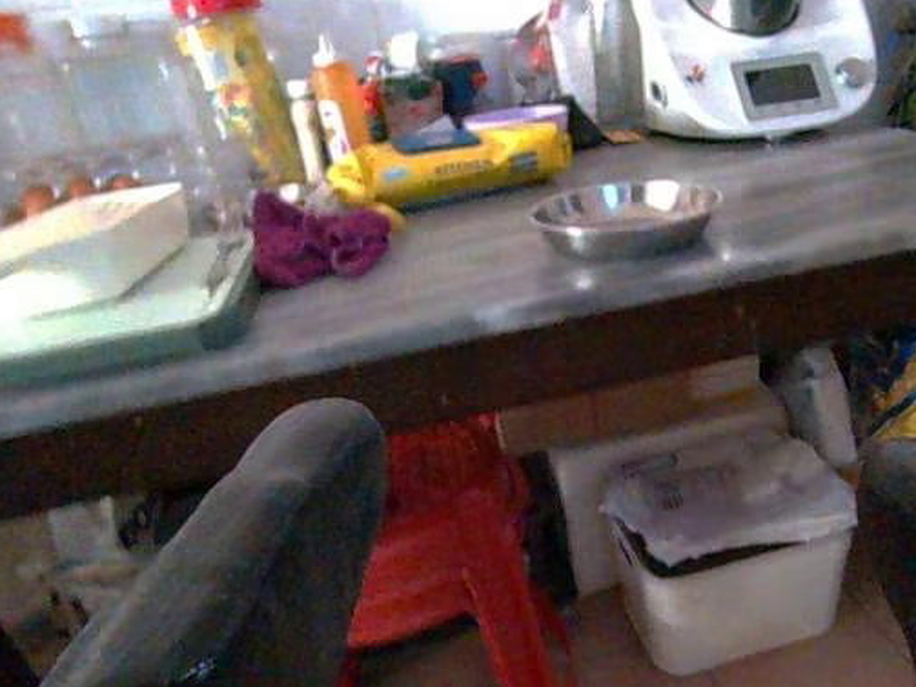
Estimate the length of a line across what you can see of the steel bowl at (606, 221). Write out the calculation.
True size ~ 13.0 cm
Opposite edges: (539, 229), (713, 210)
Apparent size = sqrt((713 - 539)**2 + (229 - 210)**2) = 175 px
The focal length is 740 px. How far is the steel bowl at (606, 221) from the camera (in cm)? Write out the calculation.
Distance from the camera = focal length * true size / apparent size = 740 * 13.0 / 175 = 55.0 cm
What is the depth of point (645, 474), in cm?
108.8
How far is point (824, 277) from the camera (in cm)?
57.0
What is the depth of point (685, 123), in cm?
91.4
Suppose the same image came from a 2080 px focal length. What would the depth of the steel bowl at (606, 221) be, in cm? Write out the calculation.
Distance from the camera = focal length * true size / apparent size = 2080 * 13.0 / 175 = 154.5 cm
